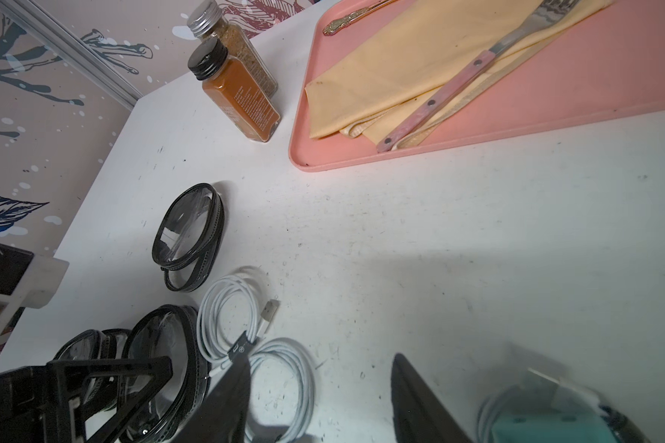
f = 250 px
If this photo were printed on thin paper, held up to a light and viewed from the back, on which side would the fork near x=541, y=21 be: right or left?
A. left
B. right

A

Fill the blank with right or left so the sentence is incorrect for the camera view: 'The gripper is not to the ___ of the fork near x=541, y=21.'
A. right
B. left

B

